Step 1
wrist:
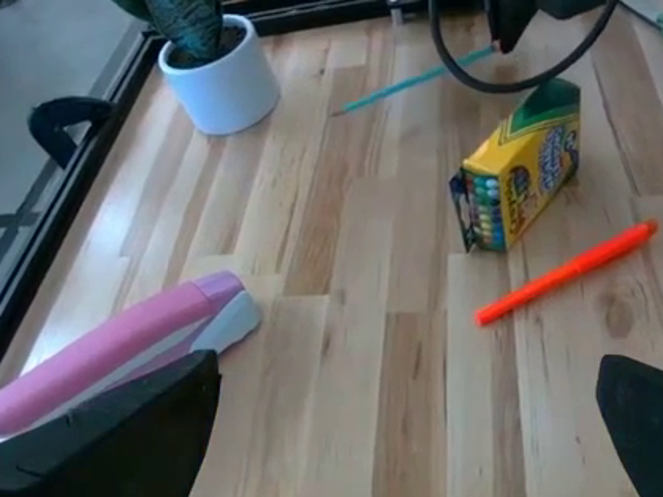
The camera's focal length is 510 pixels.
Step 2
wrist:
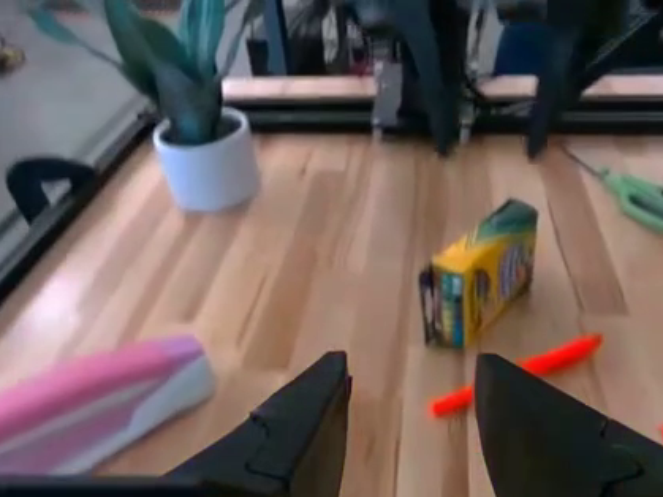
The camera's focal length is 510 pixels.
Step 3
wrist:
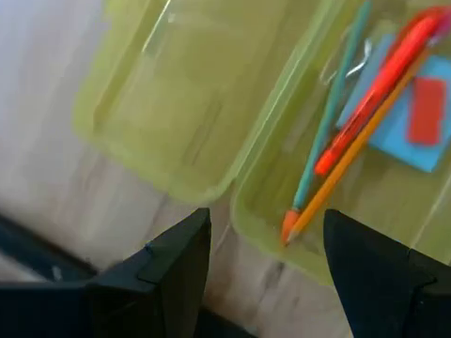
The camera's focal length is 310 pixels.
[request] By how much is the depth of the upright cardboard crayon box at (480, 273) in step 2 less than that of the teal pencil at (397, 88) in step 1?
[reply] 14.9 centimeters
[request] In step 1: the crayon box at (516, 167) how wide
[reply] approx. 12.5 centimeters
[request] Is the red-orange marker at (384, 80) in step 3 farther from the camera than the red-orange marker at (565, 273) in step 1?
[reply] no
